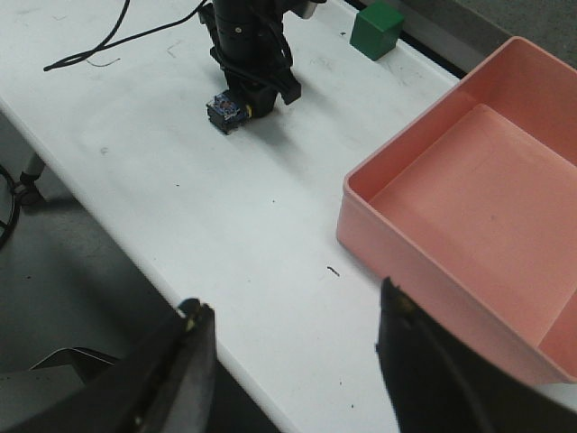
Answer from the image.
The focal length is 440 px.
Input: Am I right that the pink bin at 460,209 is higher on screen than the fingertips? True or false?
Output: True
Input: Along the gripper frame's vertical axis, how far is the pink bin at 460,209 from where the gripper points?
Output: Down by 10.9 centimeters
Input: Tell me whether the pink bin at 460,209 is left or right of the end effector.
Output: right
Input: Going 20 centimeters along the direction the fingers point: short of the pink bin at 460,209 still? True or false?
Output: True
